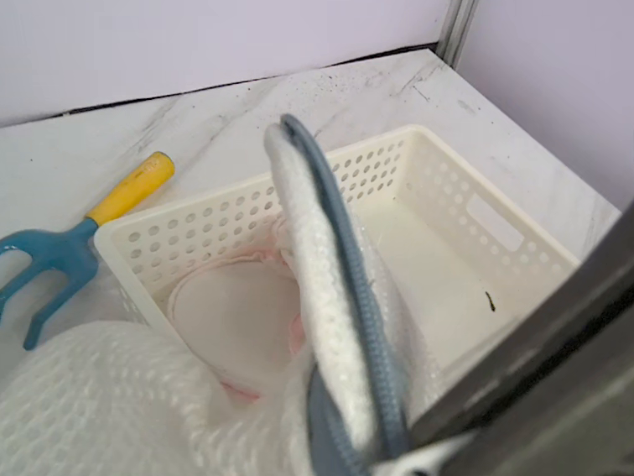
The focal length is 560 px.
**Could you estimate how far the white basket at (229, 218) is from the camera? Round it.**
48 cm

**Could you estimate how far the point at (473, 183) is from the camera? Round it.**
55 cm

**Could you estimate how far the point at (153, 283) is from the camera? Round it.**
47 cm

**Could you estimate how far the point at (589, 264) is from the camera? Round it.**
8 cm

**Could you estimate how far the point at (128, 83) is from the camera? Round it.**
64 cm

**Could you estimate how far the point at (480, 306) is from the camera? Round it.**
54 cm

